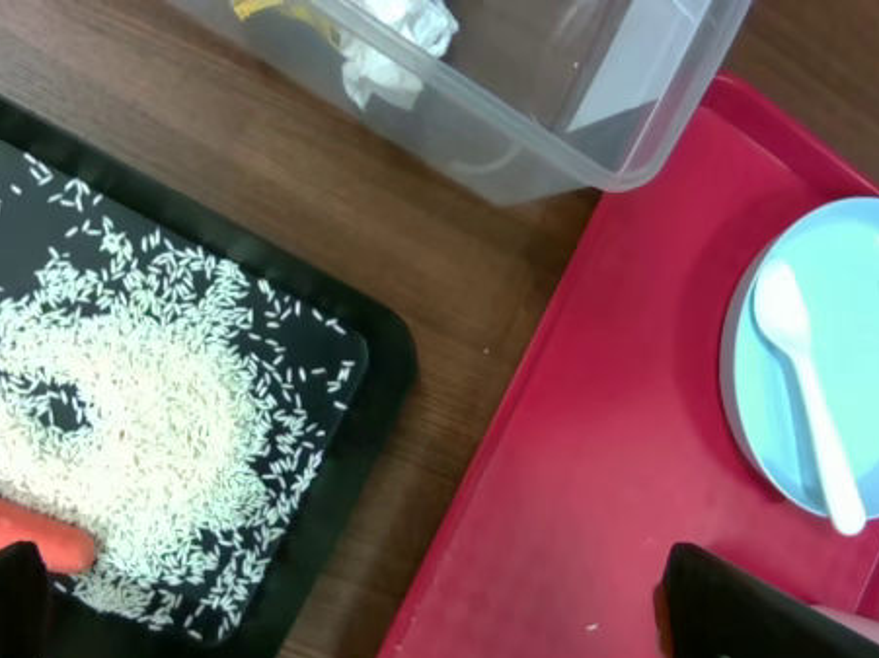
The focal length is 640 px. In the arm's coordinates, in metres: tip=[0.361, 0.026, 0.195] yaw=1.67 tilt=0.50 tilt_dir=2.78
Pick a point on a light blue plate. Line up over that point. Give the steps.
Light blue plate: pixel (872, 255)
Going straight down, the gripper lands at: (251, 420)
Gap right in the picture ≈ 0.370 m
Gap up in the picture ≈ 0.094 m
Picture right, in the arm's axes = (cos(yaw), sin(yaw)) = (cos(1.67), sin(1.67)) = (-0.099, 0.995)
Picture up, in the arm's axes = (-sin(yaw), cos(yaw)) = (-0.995, -0.099)
Move = gap right · picture right + gap up · picture up = 0.370 · (-0.099, 0.995) + 0.094 · (-0.995, -0.099) = (-0.130, 0.359) m
Goal = tip + move = (0.361, 0.026) + (-0.130, 0.359) = (0.231, 0.385) m
Distance to move = √((-0.130)² + 0.359²) = 0.382 m
Lined up to begin with (within 0.02 m)? 0.382 ≥ 0.02, so no
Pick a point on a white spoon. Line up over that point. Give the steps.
White spoon: pixel (780, 310)
Going straight down, the gripper lands at: (251, 420)
Gap right in the picture ≈ 0.296 m
Gap up in the picture ≈ 0.059 m
Picture right, in the arm's axes = (cos(yaw), sin(yaw)) = (cos(1.67), sin(1.67)) = (-0.099, 0.995)
Picture up, in the arm's axes = (-sin(yaw), cos(yaw)) = (-0.995, -0.099)
Move = gap right · picture right + gap up · picture up = 0.296 · (-0.099, 0.995) + 0.059 · (-0.995, -0.099) = (-0.088, 0.289) m
Goal = tip + move = (0.361, 0.026) + (-0.088, 0.289) = (0.273, 0.315) m
Distance to move = √((-0.088)² + 0.289²) = 0.302 m
Lined up to begin with (within 0.02 m)? 0.302 ≥ 0.02, so no
